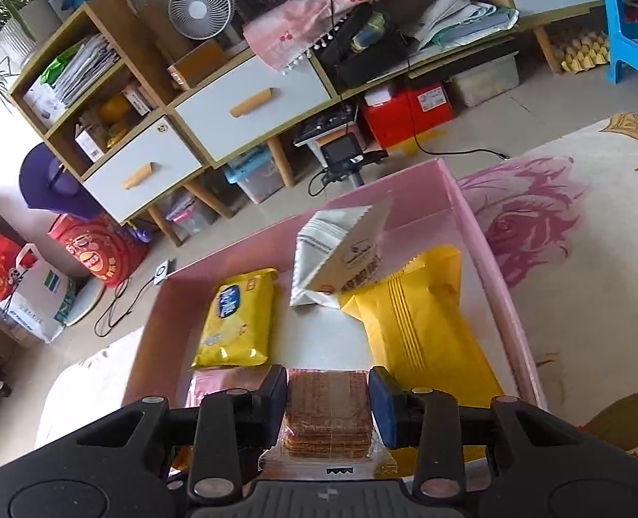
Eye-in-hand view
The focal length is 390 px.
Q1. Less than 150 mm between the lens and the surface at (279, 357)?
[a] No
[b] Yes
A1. a

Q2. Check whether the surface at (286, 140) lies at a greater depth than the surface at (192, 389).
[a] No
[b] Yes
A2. b

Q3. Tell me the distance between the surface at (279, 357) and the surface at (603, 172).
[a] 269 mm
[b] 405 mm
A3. a

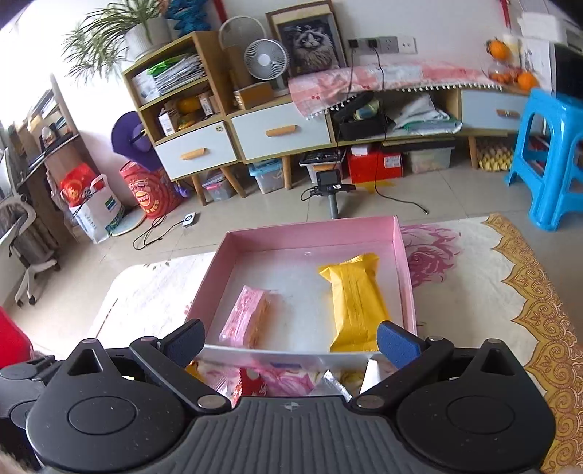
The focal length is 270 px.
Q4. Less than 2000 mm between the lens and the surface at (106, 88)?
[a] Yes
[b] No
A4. a

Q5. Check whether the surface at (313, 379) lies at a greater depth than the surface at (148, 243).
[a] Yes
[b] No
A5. b

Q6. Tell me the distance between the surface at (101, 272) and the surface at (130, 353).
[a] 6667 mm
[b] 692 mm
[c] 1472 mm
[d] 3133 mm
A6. c

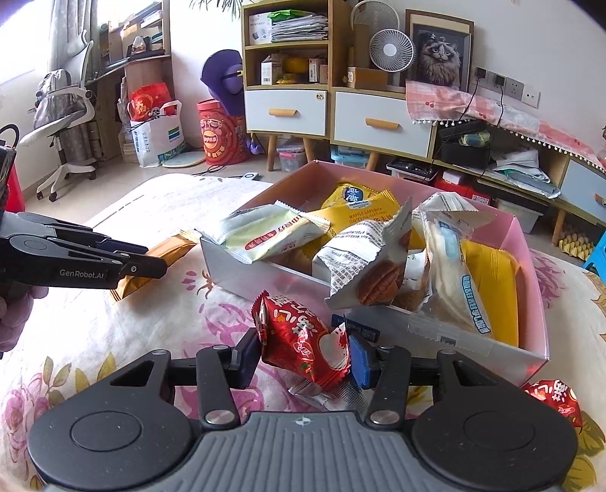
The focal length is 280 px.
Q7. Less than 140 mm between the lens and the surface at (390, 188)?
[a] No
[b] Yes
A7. a

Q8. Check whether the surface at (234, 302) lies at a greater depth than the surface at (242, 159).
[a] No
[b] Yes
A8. a

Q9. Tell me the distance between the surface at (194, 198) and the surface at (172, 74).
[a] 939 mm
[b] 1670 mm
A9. b

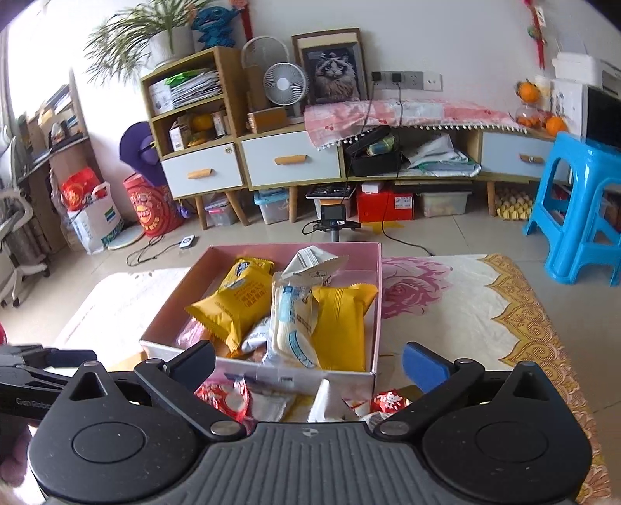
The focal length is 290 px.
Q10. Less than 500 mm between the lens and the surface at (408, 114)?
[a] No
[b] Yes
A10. a

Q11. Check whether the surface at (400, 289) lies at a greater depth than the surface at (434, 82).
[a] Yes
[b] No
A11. b

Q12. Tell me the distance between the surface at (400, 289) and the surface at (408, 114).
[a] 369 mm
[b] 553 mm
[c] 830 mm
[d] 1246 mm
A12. c

